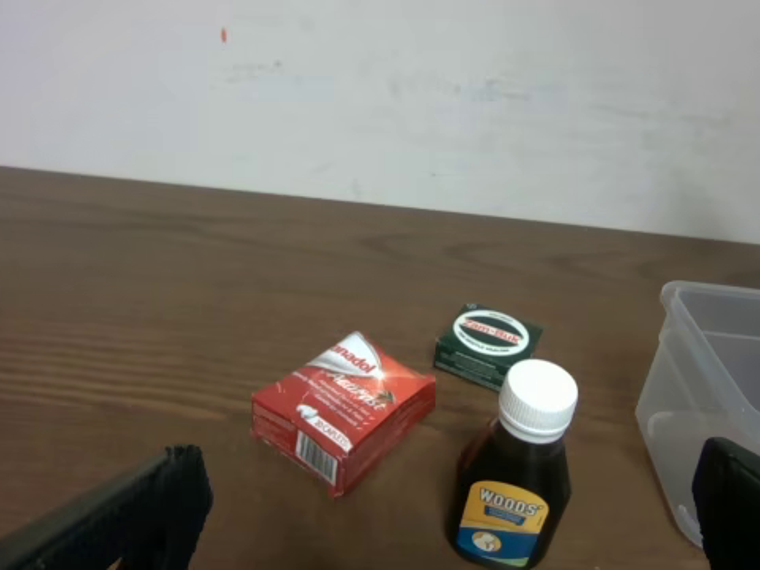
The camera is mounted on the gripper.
L/R of the dark bottle w.r.t. gripper	right
closest to end effector among the dark green Zam-Buk ointment box near (490,339) and the white cap	the white cap
forward distance from the gripper tips along the tool axis to the red box near (334,414)	15.0 centimeters
required lateral move for the red box near (334,414)	left
